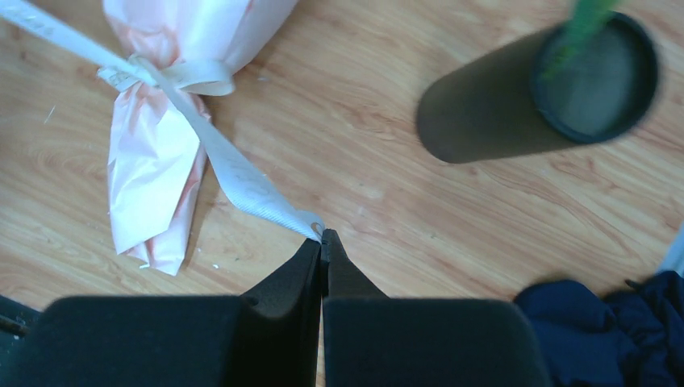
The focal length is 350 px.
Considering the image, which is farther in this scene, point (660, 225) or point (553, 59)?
point (660, 225)

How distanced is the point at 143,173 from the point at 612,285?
543 millimetres

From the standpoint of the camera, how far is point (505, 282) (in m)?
0.41

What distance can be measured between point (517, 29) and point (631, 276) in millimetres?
325

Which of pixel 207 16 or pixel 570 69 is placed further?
pixel 207 16

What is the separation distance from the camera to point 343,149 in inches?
15.43

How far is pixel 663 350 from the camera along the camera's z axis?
14.14 inches

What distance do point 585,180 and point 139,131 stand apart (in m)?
0.49

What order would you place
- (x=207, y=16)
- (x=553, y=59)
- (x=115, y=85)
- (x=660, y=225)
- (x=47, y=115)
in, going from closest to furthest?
(x=553, y=59)
(x=207, y=16)
(x=115, y=85)
(x=47, y=115)
(x=660, y=225)

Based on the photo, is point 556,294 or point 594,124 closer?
point 594,124

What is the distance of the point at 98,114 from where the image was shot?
14.86 inches

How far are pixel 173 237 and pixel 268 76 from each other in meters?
0.20

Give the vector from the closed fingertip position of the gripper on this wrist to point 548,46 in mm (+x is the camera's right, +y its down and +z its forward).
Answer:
(117, -96, 33)

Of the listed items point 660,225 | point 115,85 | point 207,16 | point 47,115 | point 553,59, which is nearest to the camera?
point 553,59

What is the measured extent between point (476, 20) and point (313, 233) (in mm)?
362

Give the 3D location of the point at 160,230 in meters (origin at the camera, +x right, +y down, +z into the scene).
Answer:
(-0.176, 0.038, 0.340)

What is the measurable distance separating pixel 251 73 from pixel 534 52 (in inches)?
11.21

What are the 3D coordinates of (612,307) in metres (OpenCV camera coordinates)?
(0.315, 0.134, 0.395)

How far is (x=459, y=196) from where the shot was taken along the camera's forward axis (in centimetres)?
40.1

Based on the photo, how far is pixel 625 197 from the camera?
0.41m

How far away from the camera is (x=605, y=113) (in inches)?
7.41

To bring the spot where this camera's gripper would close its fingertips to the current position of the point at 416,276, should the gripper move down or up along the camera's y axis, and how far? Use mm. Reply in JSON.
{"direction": "down", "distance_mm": 80}

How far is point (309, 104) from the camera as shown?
1.266 ft

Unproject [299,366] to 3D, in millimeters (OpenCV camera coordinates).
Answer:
(-7, 31, 62)

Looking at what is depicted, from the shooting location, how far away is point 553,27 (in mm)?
183

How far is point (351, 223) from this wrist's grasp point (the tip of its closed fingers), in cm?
25.2

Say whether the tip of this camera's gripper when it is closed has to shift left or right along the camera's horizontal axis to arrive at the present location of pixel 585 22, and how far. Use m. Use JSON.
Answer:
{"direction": "right", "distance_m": 0.120}
